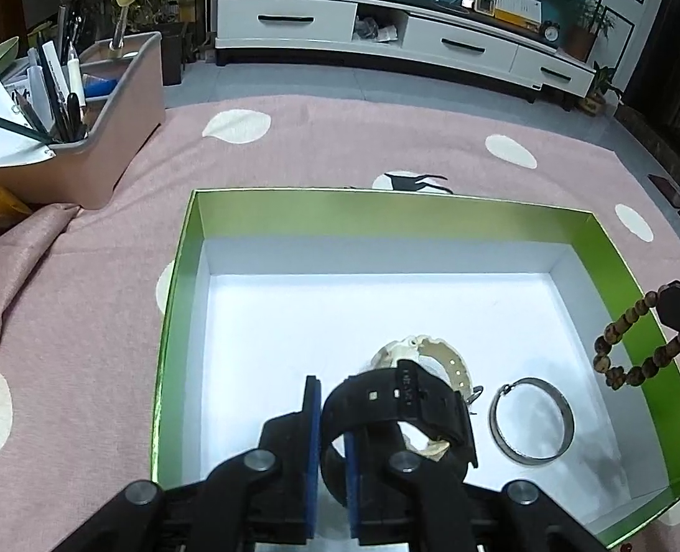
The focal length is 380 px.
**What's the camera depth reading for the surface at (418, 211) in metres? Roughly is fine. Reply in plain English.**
Depth: 0.22 meters.

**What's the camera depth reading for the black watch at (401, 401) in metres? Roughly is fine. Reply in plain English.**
Depth: 0.09 meters.

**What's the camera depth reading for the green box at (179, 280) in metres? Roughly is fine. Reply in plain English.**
Depth: 0.16 meters.

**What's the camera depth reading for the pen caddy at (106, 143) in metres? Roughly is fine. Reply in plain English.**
Depth: 0.26 meters.

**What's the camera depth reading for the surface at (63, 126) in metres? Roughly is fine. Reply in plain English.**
Depth: 0.24 meters.

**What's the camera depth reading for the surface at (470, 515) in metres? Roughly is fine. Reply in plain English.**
Depth: 0.06 meters.

